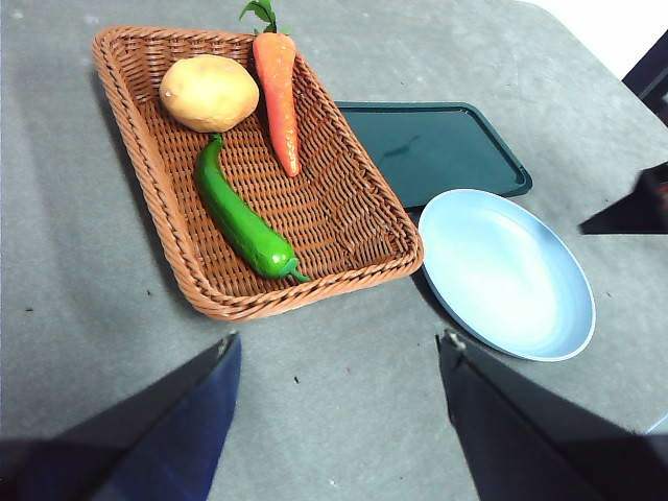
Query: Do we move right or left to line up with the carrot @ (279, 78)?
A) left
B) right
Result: A
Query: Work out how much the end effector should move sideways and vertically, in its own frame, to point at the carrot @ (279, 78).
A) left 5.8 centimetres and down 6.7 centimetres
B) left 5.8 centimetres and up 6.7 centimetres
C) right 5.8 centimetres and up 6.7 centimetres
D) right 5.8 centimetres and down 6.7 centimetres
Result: B
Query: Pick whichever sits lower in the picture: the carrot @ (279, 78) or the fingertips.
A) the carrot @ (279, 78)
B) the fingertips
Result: B
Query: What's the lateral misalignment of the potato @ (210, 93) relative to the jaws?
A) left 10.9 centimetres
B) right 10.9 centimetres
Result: A
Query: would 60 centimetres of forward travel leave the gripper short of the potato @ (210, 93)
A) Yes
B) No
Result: B
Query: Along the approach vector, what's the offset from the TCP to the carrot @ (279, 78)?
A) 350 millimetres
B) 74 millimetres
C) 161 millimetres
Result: A
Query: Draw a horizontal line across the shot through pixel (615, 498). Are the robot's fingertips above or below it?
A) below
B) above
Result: B
